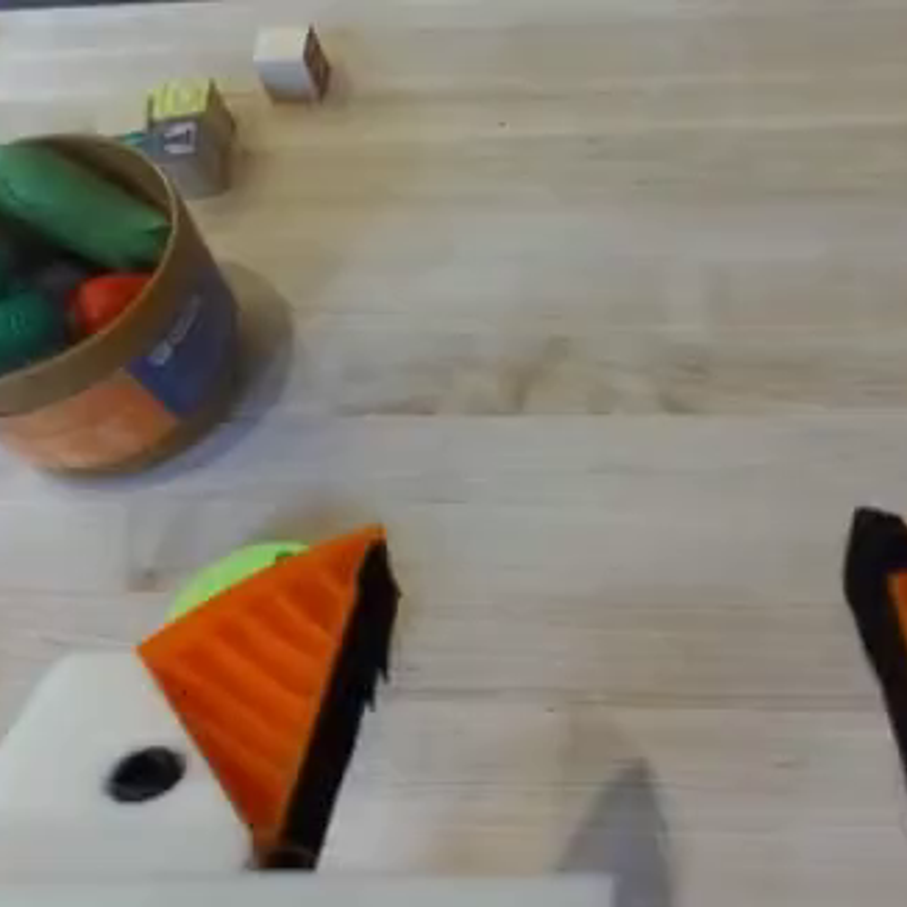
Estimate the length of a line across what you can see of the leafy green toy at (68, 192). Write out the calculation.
Real size ≈ 3.4 cm
Edge pixels: (45, 233), (83, 168)
Size in the image = √((83 - 45)² + (233 - 168)²) = 75 px
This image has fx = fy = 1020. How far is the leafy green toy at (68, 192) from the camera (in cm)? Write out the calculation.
Depth = focal length × real size / size in the image = 1020 × 3.4 / 75 = 46.2 cm
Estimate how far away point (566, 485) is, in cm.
47.3
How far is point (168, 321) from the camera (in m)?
0.432
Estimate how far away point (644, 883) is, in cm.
39.0
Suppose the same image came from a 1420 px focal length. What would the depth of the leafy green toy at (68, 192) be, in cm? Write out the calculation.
Depth = focal length × real size / size in the image = 1420 × 3.4 / 75 = 64.4 cm
